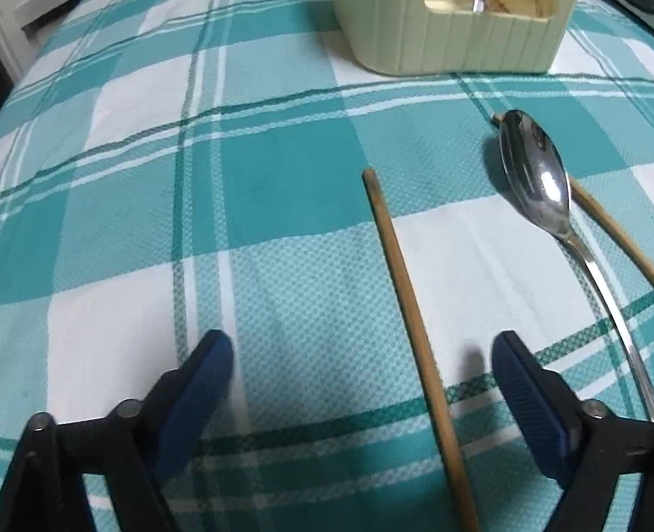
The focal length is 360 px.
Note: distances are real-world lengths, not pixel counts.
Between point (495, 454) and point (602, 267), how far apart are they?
0.102 m

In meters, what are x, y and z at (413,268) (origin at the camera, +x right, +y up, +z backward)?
(0.035, -0.001, -0.140)

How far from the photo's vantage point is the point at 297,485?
0.351 feet

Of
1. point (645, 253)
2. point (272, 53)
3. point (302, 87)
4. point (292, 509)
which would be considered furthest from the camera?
point (272, 53)

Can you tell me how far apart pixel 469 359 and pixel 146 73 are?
0.920ft

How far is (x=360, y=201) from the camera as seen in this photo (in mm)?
156

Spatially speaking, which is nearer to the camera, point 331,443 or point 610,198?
point 331,443

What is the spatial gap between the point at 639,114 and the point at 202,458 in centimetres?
35.6

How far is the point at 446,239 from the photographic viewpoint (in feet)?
0.475

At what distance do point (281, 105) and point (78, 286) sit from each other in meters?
0.147

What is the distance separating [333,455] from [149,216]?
0.439 ft

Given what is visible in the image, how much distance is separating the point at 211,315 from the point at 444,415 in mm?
96

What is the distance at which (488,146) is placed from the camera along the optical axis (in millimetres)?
167

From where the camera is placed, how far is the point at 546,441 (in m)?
0.066

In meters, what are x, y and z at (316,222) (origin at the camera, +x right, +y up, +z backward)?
(-0.005, 0.019, -0.152)

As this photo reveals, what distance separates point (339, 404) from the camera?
4.69 inches

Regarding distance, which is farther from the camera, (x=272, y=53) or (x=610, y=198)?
(x=272, y=53)

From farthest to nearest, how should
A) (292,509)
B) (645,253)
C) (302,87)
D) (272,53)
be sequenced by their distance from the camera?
1. (272,53)
2. (302,87)
3. (645,253)
4. (292,509)

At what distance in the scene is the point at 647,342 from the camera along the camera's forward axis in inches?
4.49

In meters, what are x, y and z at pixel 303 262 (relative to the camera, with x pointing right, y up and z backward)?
(-0.010, 0.001, -0.144)

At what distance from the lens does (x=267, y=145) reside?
174 millimetres

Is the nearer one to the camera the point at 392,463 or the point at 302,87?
the point at 392,463

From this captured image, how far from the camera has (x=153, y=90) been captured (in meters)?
0.207
